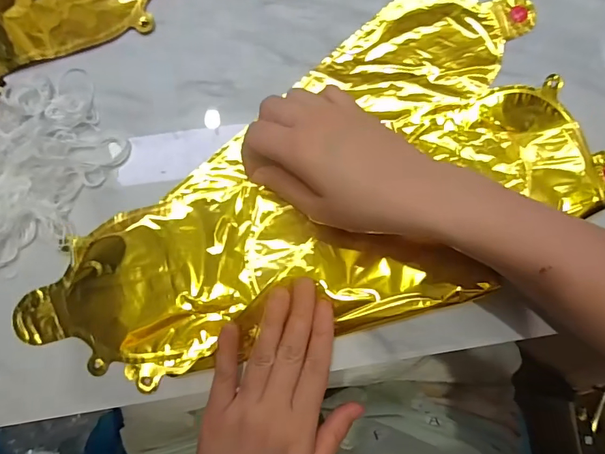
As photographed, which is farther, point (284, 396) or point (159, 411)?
point (159, 411)

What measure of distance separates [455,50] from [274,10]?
0.153 m

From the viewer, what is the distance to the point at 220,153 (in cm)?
33.7

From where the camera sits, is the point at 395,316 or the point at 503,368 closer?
the point at 395,316

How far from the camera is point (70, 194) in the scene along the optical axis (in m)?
0.326

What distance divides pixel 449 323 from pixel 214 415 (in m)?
0.181

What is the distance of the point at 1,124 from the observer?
0.330 metres

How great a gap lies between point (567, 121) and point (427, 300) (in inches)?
7.13

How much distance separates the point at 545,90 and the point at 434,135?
96 mm

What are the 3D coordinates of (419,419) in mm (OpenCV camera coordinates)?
(122, 199, 430)

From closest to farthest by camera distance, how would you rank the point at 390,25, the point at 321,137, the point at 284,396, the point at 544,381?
the point at 321,137 < the point at 284,396 < the point at 390,25 < the point at 544,381

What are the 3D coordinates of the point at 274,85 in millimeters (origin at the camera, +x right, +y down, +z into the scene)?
(-21, -112, 344)

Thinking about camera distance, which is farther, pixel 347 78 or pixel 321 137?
pixel 347 78

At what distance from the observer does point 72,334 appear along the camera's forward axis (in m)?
0.310

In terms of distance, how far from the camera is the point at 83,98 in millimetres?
337

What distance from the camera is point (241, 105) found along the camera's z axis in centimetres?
34.3

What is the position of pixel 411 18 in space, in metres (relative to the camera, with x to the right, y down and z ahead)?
(0.091, -0.171, 0.352)

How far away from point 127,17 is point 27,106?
0.104 meters

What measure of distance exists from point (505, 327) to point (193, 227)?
248 mm

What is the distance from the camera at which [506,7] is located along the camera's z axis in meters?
0.356

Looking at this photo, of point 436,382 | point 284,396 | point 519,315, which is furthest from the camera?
point 436,382

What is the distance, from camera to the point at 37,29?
0.345 meters

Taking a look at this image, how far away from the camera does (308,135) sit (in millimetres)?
261
